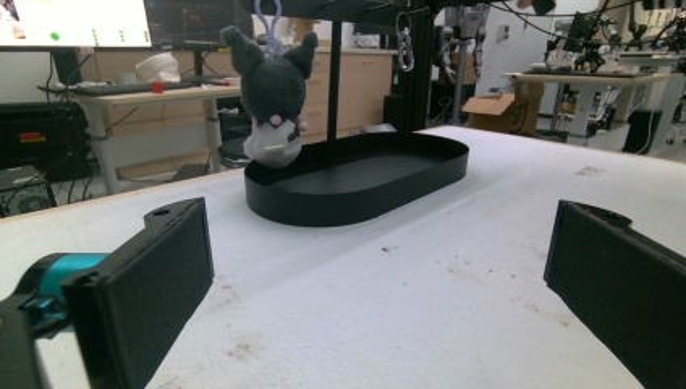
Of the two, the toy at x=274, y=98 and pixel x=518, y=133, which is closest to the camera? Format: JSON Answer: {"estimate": "toy at x=274, y=98"}
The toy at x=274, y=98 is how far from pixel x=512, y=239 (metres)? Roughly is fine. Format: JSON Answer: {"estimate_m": 0.24}
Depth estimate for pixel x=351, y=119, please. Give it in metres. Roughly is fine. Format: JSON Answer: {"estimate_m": 3.33}
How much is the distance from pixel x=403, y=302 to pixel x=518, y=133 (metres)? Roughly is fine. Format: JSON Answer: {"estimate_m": 2.56}
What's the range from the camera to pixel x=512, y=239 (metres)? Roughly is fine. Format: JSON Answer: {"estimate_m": 0.28}
